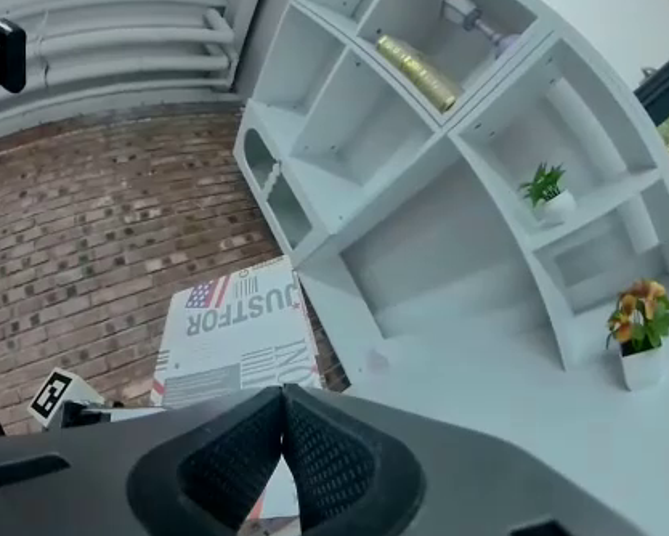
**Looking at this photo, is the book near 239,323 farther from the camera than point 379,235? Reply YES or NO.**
NO

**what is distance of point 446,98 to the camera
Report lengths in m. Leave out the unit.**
0.393

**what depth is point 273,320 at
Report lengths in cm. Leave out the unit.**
21.7

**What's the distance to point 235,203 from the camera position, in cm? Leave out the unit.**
105.0

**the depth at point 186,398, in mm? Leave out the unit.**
172

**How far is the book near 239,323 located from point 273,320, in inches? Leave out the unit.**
1.4

